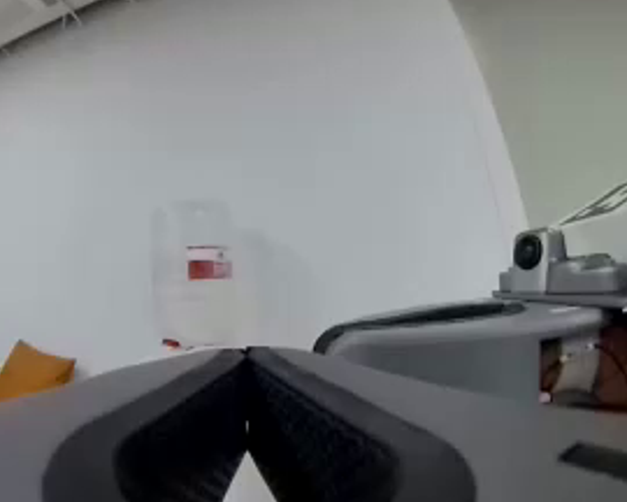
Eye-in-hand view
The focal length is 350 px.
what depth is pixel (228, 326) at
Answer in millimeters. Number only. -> 1125
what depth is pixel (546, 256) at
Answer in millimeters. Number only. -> 168
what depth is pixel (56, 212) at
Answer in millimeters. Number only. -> 1433
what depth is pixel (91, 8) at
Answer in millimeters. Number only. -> 1603
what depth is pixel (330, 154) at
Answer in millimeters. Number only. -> 1313
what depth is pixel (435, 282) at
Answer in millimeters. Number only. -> 1229
